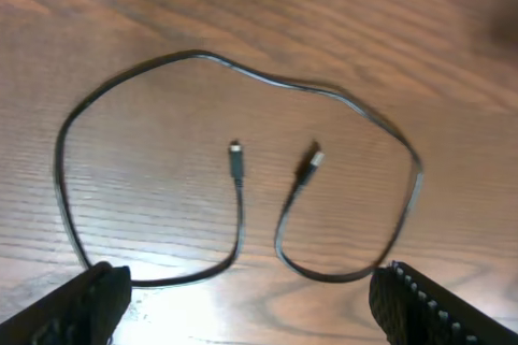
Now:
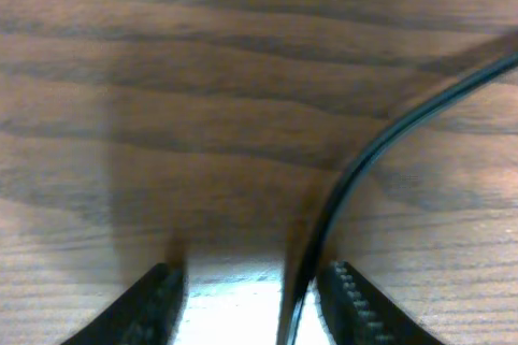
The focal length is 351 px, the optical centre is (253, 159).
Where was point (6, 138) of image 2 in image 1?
[256, 28]
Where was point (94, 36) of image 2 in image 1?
[288, 5]
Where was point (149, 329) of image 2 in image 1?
on the gripper
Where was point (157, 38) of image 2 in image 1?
[304, 10]
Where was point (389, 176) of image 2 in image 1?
[355, 67]
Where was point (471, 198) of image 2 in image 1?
[374, 79]
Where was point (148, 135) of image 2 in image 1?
[295, 38]
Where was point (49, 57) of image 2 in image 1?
[275, 7]
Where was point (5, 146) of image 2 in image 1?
[255, 30]
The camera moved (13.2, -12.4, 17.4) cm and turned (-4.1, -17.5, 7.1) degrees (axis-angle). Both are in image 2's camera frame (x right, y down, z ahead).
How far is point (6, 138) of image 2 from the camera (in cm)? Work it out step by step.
Same point in image 1: (256, 28)
Lens distortion: small
Corrected for the turn = (256, 28) rotated by (4.1, 17.5, -7.1) degrees = (349, -14)
Shift in x = 349 - 6 = 343 px
Pixels from centre = 349 - 253 = 96 px
Depth = (focal length · move right - pixels from centre · move ahead) / shift = (351 · 13.2 - 96 · 17.4) / 343 = (4633.2 - 1670.4) / 343 = 2962.8 / 343 = 8.6 cm
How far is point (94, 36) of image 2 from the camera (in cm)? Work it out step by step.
Same point in image 1: (288, 5)
Lens distortion: small
Corrected for the turn = (288, 5) rotated by (4.1, 17.5, -7.1) degrees = (383, -50)
Shift in x = 383 - 94 = 289 px
Pixels from centre = 383 - 253 = 130 px
Depth = (focal length · move right - pixels from centre · move ahead) / shift = (351 · 13.2 - 130 · 17.4) / 289 = (4633.2 - 2262) / 289 = 2371.2 / 289 = 8.2 cm
